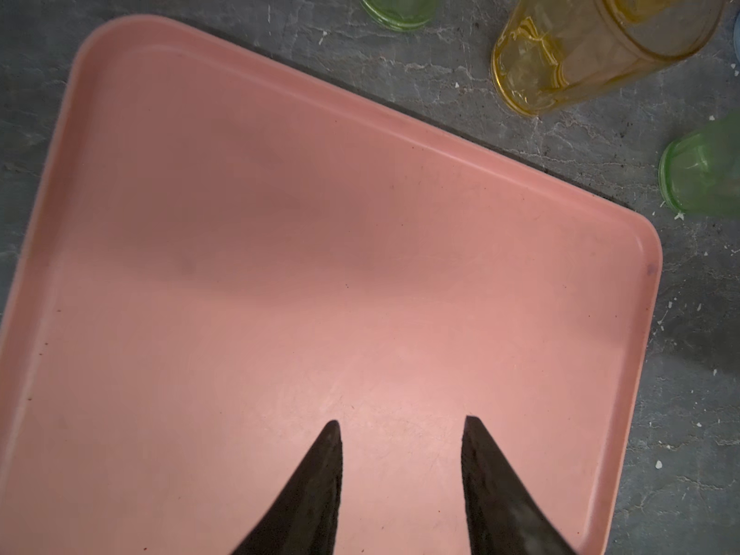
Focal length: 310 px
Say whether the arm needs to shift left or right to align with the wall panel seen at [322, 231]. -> I can't answer that: there isn't a wall panel in the photo.
Do you have the tray in sight? (yes/no) -> yes
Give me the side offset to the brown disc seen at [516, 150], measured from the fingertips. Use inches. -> I can't tell, because I don't see any brown disc.
